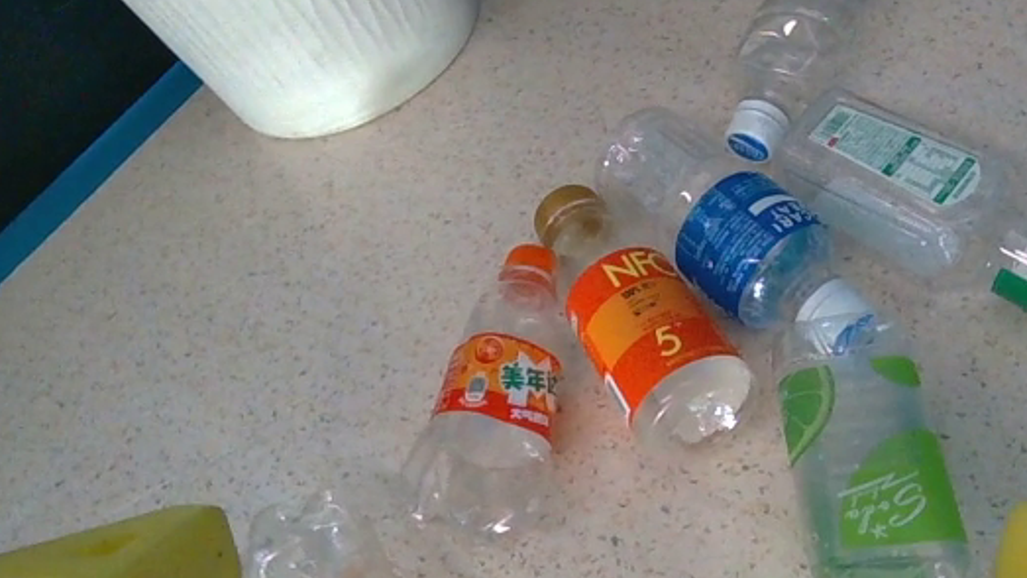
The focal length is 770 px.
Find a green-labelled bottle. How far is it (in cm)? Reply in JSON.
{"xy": [864, 492], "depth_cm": 27.1}
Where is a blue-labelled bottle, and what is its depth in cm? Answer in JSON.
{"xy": [747, 240], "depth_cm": 34.4}
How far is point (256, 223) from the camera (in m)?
0.535
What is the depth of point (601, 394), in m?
0.388
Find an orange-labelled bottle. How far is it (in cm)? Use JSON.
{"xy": [497, 404], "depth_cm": 33.8}
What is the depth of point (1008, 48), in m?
0.450
